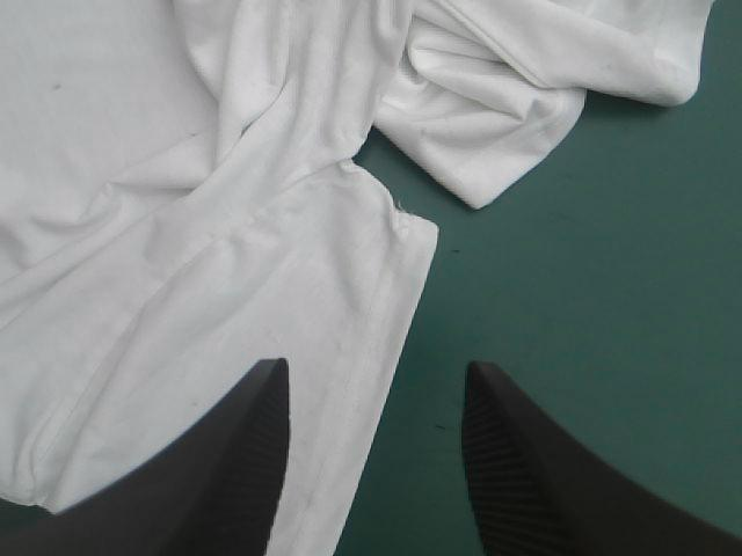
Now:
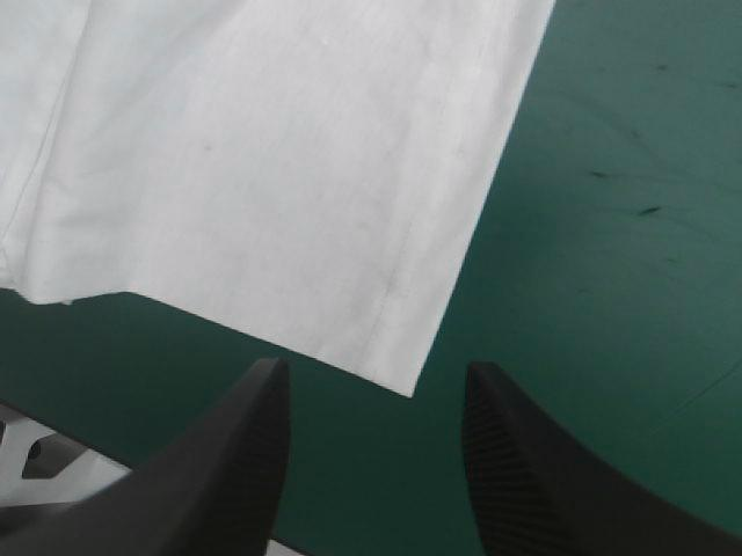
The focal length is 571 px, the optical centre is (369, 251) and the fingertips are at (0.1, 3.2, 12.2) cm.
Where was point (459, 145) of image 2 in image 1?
[357, 407]
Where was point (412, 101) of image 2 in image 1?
[329, 378]
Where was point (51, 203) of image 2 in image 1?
[87, 442]
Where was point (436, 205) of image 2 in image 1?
[342, 445]
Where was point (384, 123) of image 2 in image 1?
[311, 390]
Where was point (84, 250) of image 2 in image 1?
[100, 475]
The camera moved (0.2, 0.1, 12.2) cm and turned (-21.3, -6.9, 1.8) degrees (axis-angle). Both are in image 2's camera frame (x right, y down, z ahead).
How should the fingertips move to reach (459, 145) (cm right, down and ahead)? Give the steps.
In image 1: (357, 407)
Lens distortion: small
Corrected for the turn = (357, 407) rotated by (21.3, 6.9, -1.8) degrees = (428, 190)
Parallax in y = 190 - 145 = 45 px
Pixels from centre = 190 - 251 = -61 px
Depth = (focal length × move down - pixels from centre × move ahead) / parallax = (571 × 0.1 - (-61) × 12.2) / 45 = (57.1 - (-744.2)) / 45 = 801.3 / 45 = 17.8 cm
Right of the camera = (x - centre x) × depth / focal length = (459 - 369) × 17.8 / 571 = 2.8 cm
Down from the camera = (y - centre y) × depth / focal length = (145 - 251) × 17.8 / 571 = -3.3 cm
Offset = (right, down, depth) - fingertips = (2.8, -3.3, 17.8) - (0.1, 3.2, 12.2) = (2.7, -6.5, 5.6) cm
Between the fingers? no
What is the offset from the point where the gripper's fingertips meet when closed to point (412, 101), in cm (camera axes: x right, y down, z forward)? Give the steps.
In image 1: (329, 378)
Lens distortion: small
Corrected for the turn = (329, 378) rotated by (21.3, 6.9, -1.8) degrees = (399, 163)
Parallax in y = 163 - 101 = 62 px
Pixels from centre = 163 - 251 = -88 px
Depth = (focal length × move down - pixels from centre × move ahead) / parallax = (571 × 0.1 - (-88) × 12.2) / 62 = (57.1 - (-1073.6)) / 62 = 1130.7 / 62 = 18.2 cm
Right of the camera = (x - centre x) × depth / focal length = (412 - 369) × 18.2 / 571 = 1.4 cm
Down from the camera = (y - centre y) × depth / focal length = (101 - 251) × 18.2 / 571 = -4.8 cm
Offset = (right, down, depth) - fingertips = (1.4, -4.8, 18.2) - (0.1, 3.2, 12.2) = (1.3, -8.0, 6.0) cm
Between the fingers? no
